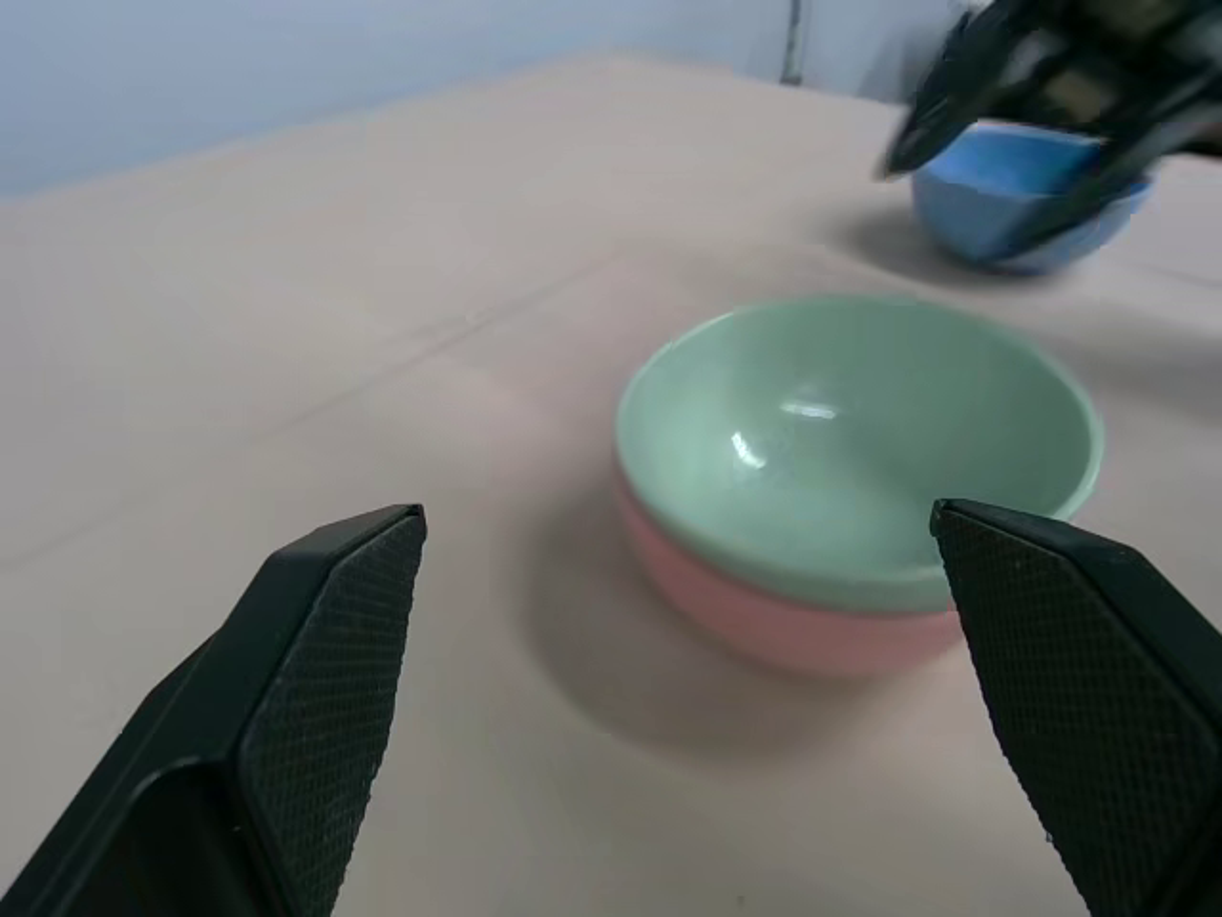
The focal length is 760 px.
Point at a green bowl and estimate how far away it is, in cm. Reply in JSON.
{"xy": [791, 438], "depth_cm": 28.2}
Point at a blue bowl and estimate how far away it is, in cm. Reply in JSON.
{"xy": [974, 224], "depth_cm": 41.2}
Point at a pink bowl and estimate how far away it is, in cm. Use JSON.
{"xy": [799, 639], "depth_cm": 19.4}
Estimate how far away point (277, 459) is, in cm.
31.1
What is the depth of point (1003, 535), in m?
0.09
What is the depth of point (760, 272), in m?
0.43
